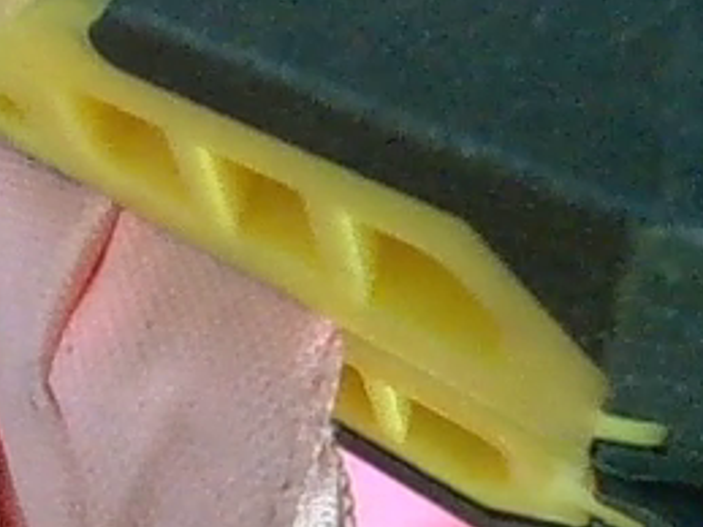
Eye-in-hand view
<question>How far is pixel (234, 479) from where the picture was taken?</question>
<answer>2.8 inches</answer>
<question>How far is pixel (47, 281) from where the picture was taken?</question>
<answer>3.2 inches</answer>
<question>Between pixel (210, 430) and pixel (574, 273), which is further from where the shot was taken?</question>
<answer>pixel (210, 430)</answer>
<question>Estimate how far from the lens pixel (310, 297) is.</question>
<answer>2.8 inches</answer>
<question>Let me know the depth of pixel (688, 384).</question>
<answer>2.1 inches</answer>
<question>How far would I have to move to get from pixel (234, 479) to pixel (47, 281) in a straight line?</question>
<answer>0.9 inches</answer>
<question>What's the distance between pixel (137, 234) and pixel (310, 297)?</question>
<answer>0.7 inches</answer>
